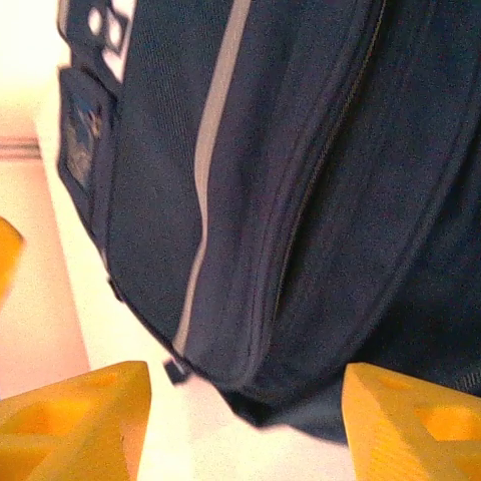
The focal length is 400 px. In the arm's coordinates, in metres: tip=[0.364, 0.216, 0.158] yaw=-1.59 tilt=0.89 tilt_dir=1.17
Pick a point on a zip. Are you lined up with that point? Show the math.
Zip: at (342, 115)
Going straight down, the gripper lands at: (414, 305)
Gap right in the image ≈ -0.018 m
Gap up in the image ≈ 0.068 m
Image right, in the arm's axes = (cos(yaw), sin(yaw)) = (cos(-1.59), sin(-1.59)) = (-0.019, -1.000)
Image up, in the arm's axes = (-sin(yaw), cos(yaw)) = (1.000, -0.019)
Move = gap right · image right + gap up · image up = -0.018 · (-0.019, -1.000) + 0.068 · (1.000, -0.019) = (0.068, 0.017) m
Goal = tip + move = (0.364, 0.216) + (0.068, 0.017) = (0.432, 0.233) m
Length of the move = √(0.068² + 0.017²) = 0.070 m
Lined up (within 0.02 m)? 0.070 ≥ 0.02, so no
